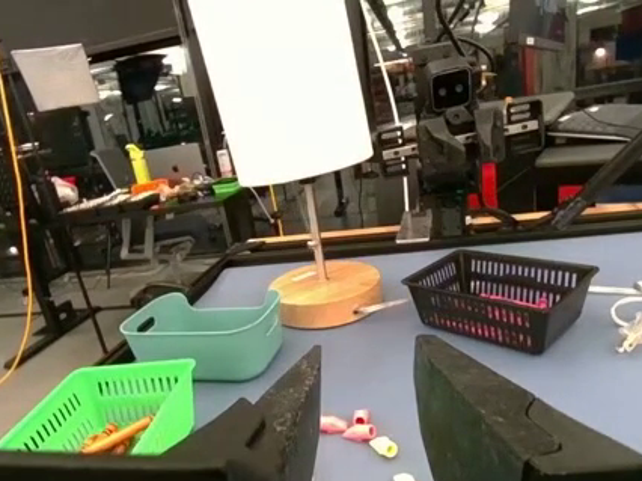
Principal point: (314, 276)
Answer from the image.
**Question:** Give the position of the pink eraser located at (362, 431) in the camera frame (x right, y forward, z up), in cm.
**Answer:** [3.5, 36.0, -11.5]

